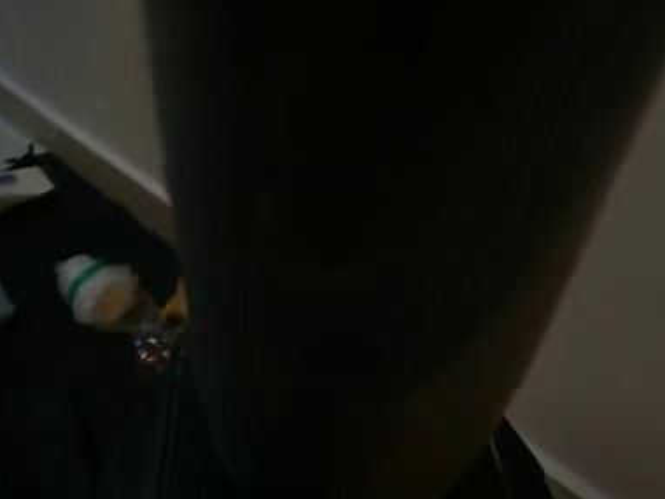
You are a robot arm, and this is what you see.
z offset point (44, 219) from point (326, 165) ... 82.6 centimetres.
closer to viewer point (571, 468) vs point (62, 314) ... Point (571, 468).
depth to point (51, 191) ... 88.3 centimetres.
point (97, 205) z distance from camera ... 89.9 centimetres.
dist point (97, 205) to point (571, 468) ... 63.2 centimetres.
